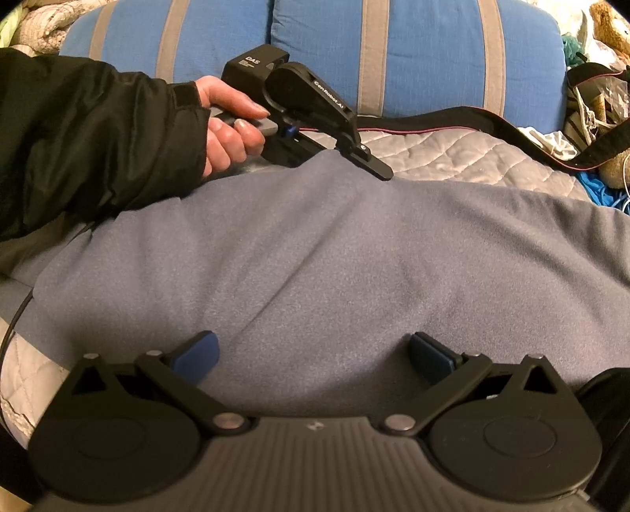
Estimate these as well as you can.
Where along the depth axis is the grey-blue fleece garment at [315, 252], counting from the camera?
6.5in
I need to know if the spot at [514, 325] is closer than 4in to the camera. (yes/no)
no
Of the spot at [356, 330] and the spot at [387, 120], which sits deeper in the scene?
the spot at [387, 120]
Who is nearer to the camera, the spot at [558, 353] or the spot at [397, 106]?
the spot at [558, 353]
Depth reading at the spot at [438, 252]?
6.9in
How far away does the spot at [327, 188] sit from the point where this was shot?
7.5in
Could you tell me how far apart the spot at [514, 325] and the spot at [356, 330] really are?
3.8in
